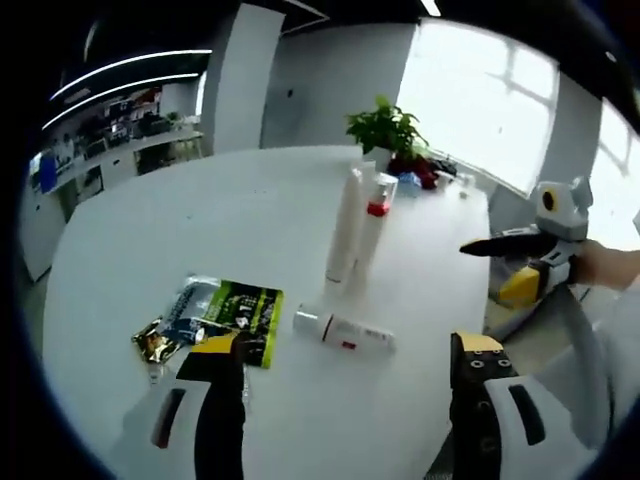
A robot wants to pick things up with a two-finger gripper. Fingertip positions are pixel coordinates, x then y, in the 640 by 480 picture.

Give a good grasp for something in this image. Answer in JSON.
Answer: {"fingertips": [[316, 349], [320, 309]]}

